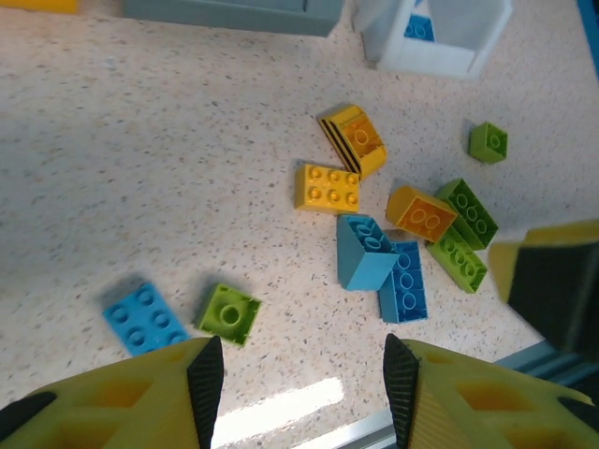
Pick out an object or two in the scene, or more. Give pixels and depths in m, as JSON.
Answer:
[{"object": "square lime brick", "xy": [229, 313], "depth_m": 0.233}, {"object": "speckled bench", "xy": [141, 140], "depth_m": 0.246}, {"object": "light blue brick", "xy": [143, 319], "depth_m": 0.211}]

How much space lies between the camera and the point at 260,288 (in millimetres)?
263

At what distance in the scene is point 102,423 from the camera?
0.06 metres

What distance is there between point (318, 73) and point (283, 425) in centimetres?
28.1

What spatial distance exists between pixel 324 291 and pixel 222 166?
0.400 feet

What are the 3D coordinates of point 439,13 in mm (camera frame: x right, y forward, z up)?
(149, 383, 224)

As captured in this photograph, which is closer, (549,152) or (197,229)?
(197,229)

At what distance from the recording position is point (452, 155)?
0.37m

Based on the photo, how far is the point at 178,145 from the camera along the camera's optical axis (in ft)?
0.84

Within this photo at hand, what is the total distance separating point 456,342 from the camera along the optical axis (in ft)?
1.09

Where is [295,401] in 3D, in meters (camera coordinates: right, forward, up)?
(-0.003, 0.259, -0.127)

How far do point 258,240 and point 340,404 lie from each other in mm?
138

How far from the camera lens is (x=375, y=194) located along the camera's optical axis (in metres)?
0.32

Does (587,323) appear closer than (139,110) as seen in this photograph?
Yes

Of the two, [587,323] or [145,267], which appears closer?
[587,323]

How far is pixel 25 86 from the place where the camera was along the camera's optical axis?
0.22m

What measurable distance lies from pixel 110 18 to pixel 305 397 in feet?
0.99

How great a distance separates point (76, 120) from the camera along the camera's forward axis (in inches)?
9.10
